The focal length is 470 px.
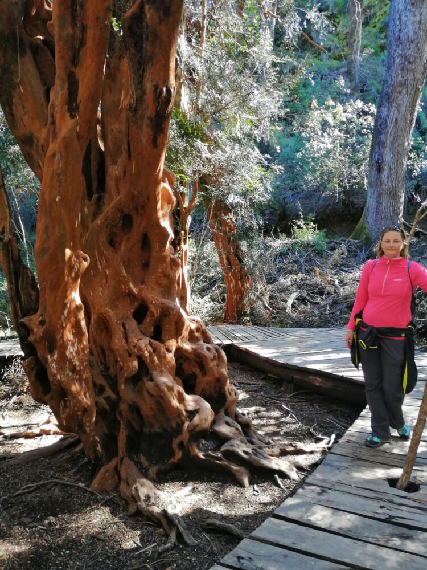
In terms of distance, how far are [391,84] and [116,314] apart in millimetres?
11145

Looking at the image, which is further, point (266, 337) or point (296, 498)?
point (266, 337)

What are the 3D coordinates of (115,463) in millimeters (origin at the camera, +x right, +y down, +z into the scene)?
(-755, 1373, 3615)

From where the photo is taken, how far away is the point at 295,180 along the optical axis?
16484mm

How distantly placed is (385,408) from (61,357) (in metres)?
2.41

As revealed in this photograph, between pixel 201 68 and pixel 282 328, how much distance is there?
16.2 ft

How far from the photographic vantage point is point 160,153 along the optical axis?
3361mm

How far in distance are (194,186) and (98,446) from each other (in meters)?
5.19

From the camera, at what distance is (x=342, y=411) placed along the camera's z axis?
18.5 ft

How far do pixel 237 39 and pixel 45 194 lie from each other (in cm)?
632

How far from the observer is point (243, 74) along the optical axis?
305 inches

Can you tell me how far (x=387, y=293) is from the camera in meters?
3.39

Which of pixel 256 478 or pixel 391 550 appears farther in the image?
pixel 256 478

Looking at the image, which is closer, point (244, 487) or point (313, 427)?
point (244, 487)

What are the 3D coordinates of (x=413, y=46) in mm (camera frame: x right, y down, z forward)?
(4962, -5908, 11656)

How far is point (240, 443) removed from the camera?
150 inches

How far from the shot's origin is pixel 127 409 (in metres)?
3.66

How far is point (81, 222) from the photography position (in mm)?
3717

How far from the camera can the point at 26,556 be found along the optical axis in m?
2.73

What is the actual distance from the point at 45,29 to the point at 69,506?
11.7 feet

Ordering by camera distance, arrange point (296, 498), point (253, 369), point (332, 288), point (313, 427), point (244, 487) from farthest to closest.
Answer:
1. point (332, 288)
2. point (253, 369)
3. point (313, 427)
4. point (244, 487)
5. point (296, 498)

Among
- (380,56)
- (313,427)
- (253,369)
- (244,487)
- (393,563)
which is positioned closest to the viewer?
(393,563)

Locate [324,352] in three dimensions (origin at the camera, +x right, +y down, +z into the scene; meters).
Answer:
(1.63, 0.99, 6.91)
